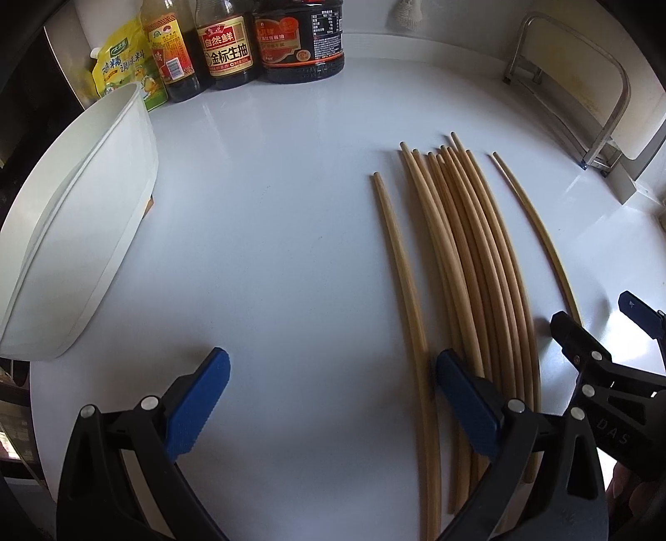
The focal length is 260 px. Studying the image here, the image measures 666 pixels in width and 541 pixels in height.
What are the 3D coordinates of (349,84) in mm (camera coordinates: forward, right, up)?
(218, 19, 212)

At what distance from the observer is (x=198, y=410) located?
7.5 cm

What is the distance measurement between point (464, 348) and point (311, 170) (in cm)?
14.4

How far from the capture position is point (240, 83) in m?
0.232

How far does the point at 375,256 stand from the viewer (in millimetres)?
135

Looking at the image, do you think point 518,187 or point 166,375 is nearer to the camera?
point 166,375

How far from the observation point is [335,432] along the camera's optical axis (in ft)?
0.334

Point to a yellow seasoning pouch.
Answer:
(124,70)

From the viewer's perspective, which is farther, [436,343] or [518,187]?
[518,187]

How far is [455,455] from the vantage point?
93 millimetres

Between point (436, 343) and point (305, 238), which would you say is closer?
point (436, 343)

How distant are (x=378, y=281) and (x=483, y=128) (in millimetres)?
203

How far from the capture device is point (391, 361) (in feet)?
0.374

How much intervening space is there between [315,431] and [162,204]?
188 millimetres

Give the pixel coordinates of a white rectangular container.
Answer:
(83, 224)

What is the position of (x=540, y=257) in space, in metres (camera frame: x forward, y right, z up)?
(0.132, 0.143, 0.014)

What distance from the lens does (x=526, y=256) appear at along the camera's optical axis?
13.3 cm

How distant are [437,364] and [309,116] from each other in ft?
0.697

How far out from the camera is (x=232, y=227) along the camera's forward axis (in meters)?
0.146
